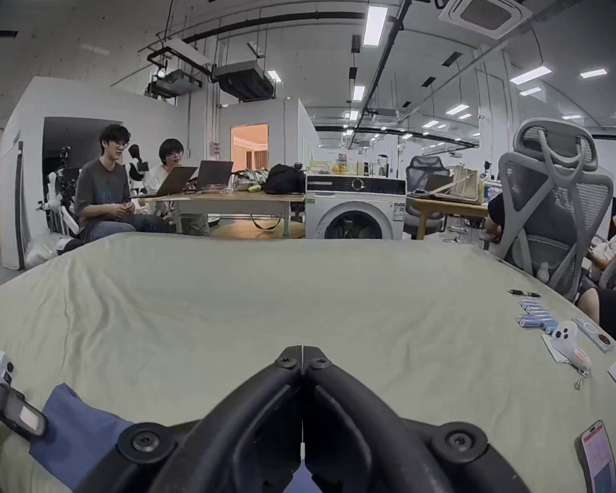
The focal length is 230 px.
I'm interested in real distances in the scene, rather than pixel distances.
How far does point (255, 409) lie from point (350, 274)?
0.570 metres

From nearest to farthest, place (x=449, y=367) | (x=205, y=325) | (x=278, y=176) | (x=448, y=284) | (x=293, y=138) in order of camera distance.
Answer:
(x=449, y=367) < (x=205, y=325) < (x=448, y=284) < (x=278, y=176) < (x=293, y=138)

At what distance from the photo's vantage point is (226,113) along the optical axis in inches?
217.27

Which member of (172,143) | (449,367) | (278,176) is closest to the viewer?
(449,367)

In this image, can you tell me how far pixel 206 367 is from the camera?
0.276 meters

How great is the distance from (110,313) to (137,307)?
0.066m

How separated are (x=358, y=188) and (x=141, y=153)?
5.174 m

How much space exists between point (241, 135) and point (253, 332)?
269.09 inches

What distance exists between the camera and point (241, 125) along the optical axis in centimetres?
563.5

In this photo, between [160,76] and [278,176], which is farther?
[160,76]

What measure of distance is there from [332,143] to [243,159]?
3222 millimetres

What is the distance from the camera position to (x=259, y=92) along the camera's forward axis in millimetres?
4961

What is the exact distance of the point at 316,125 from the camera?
7.295 meters

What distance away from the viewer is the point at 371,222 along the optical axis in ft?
4.287

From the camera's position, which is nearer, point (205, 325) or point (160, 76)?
point (205, 325)

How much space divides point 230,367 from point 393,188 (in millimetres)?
1217

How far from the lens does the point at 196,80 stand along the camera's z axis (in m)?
4.366

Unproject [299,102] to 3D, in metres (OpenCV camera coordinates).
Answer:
(-0.223, -3.982, 5.472)

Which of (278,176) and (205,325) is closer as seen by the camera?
(205,325)

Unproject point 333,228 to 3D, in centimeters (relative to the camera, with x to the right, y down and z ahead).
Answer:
(15.3, -10.9, 134.2)

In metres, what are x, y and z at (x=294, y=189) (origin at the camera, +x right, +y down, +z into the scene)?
(-0.076, -0.322, 1.245)

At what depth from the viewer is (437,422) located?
0.607 feet

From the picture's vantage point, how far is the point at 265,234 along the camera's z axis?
1.584 metres
